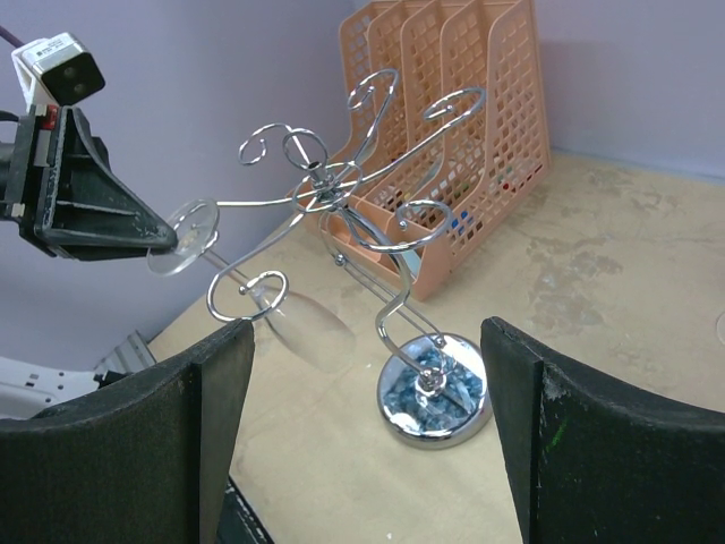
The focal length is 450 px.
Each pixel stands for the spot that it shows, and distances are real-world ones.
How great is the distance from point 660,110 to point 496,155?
0.232 metres

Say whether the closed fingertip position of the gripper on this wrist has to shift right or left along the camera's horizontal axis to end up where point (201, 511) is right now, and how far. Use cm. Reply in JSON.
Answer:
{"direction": "left", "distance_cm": 3.8}

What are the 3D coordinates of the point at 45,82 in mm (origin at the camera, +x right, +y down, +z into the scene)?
(-235, -142, 319)

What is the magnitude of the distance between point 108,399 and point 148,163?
788mm

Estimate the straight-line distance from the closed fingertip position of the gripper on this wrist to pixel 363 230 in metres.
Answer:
0.204

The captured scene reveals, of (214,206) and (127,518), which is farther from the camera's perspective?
(214,206)

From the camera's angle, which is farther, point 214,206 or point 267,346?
point 267,346

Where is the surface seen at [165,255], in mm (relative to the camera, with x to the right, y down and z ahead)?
(-153, -17, 332)

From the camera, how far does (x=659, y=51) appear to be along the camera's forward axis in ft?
1.833

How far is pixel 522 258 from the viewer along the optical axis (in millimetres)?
629

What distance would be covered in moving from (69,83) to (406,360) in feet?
1.334

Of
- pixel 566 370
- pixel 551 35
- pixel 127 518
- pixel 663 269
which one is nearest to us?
pixel 127 518

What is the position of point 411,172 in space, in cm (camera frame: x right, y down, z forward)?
(7.9, -19.8, 83.7)

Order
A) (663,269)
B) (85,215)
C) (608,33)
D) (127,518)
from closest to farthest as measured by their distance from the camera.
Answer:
(127,518)
(85,215)
(663,269)
(608,33)

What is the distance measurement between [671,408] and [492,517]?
16.83 inches

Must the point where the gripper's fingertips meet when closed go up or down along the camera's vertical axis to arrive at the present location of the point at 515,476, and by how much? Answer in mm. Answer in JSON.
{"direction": "down", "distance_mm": 36}

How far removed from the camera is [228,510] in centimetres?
54.0

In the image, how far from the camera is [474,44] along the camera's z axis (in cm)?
62.1

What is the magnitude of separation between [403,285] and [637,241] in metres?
0.376

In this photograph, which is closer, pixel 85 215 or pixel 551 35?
pixel 85 215

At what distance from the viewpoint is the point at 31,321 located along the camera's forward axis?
74.4 cm

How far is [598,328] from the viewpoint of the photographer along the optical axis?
0.521 metres

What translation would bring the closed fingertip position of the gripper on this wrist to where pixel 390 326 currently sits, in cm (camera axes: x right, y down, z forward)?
(3.0, 5.4, 48.9)

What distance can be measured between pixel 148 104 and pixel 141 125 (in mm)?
36

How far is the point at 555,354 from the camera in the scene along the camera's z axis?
10.8cm

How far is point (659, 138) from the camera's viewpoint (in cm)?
63.6

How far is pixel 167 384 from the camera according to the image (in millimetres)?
89
